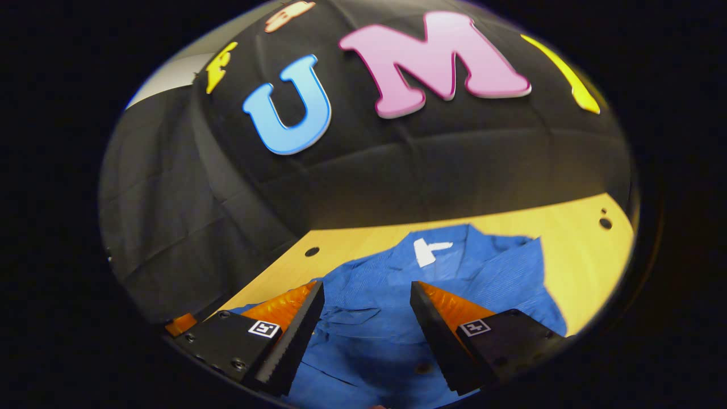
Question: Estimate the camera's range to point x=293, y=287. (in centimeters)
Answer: 38.6 centimeters

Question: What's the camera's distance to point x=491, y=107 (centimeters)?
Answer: 24.6 centimeters

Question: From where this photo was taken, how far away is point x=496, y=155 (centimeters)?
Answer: 30.6 centimeters

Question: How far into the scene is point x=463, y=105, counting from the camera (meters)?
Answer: 0.273 meters

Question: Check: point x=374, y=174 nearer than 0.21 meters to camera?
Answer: nope

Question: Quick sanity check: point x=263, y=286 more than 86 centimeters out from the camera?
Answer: nope

